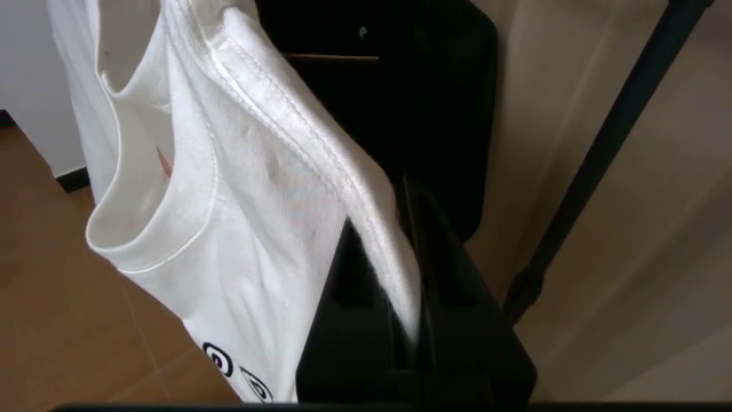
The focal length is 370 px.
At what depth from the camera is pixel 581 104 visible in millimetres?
517

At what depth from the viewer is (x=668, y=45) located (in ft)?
0.750

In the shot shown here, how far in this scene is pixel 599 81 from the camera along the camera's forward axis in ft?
1.576

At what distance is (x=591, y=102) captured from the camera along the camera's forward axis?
50.3 cm

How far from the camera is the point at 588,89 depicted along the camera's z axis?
497 millimetres

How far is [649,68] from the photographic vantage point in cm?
24.2

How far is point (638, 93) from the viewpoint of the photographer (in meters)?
0.254

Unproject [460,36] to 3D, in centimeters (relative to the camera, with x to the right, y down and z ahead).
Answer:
(14.0, -24.7, 52.0)

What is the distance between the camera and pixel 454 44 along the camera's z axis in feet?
1.737

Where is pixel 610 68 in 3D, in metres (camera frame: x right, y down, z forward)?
(0.318, -0.180, 0.461)

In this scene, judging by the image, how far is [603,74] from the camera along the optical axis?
472 mm
